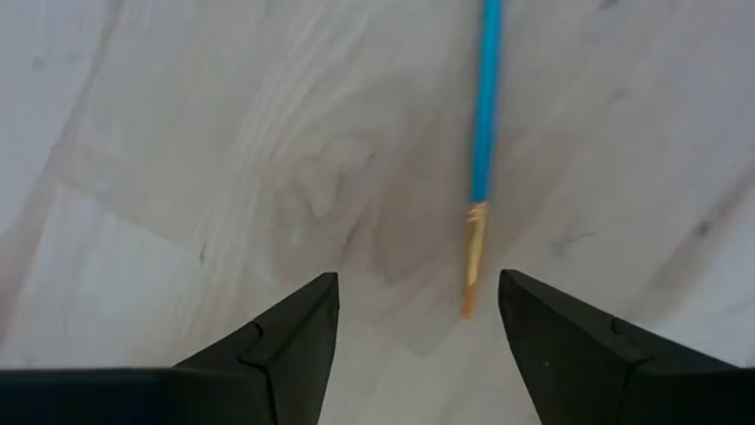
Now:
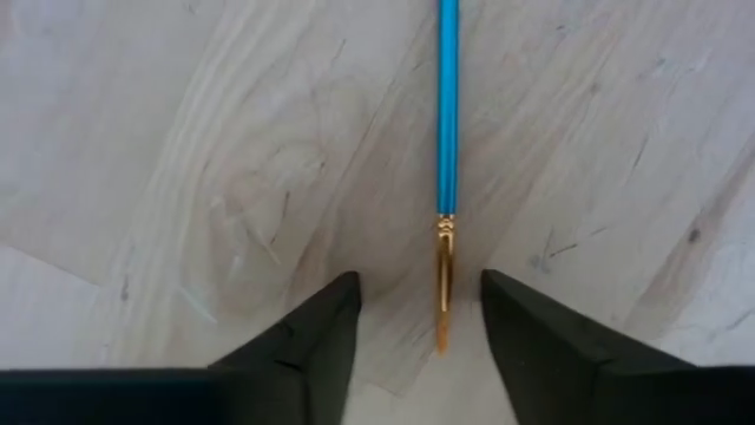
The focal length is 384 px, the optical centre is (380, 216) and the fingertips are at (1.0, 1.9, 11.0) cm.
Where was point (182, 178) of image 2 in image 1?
[254, 164]
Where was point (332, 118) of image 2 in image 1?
[383, 113]
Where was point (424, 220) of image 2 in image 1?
[459, 204]
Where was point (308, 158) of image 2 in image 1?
[361, 147]
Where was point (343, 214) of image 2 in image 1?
[388, 196]
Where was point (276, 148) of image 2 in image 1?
[334, 137]
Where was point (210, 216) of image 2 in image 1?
[275, 195]
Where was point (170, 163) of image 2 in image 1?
[244, 147]
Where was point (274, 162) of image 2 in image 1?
[331, 149]
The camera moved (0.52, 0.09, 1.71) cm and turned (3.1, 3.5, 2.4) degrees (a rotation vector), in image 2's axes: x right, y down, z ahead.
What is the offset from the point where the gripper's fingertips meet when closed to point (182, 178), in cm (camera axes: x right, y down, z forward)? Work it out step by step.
Same point in image 1: (254, 164)
Lens distortion: small
With the camera's turn undone = (254, 164) rotated by (-3.1, -3.5, -2.4) degrees = (227, 190)
Shift in x = 227 - 182 = 45 px
Pixels from centre = 227 - 380 = -153 px
Depth = (focal length * move right - pixels from centre * move ahead) / shift = (384 * 0.52 - (-153) * 1.71) / 45 = (199.68 - (-261.63)) / 45 = 461.31 / 45 = 10.3 cm
Right of the camera = (x - centre x) * depth / focal length = (182 - 380) * 10.3 / 384 = -5.3 cm
Down from the camera = (y - centre y) * depth / focal length = (178 - 216) * 10.3 / 384 = -1.0 cm
Offset = (right, down, depth) - fingertips = (-5.3, -1.0, 10.3) - (1.0, 1.9, 11.0) = (-6.3, -2.9, -0.7) cm
Between the fingers? no
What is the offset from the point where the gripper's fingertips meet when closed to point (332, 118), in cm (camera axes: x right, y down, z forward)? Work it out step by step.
Same point in image 1: (383, 113)
Lens distortion: small
With the camera's turn undone = (383, 113) rotated by (-3.1, -3.5, -2.4) degrees = (356, 135)
Shift in x = 356 - 332 = 24 px
Pixels from centre = 356 - 380 = -24 px
Depth = (focal length * move right - pixels from centre * move ahead) / shift = (384 * 0.52 - (-24) * 1.71) / 24 = (199.68 - (-41.04)) / 24 = 240.72 / 24 = 10.0 cm
Right of the camera = (x - centre x) * depth / focal length = (332 - 380) * 10.0 / 384 = -1.2 cm
Down from the camera = (y - centre y) * depth / focal length = (118 - 216) * 10.0 / 384 = -2.6 cm
Offset = (right, down, depth) - fingertips = (-1.2, -2.6, 10.0) - (1.0, 1.9, 11.0) = (-2.2, -4.5, -1.0) cm
Between the fingers? no
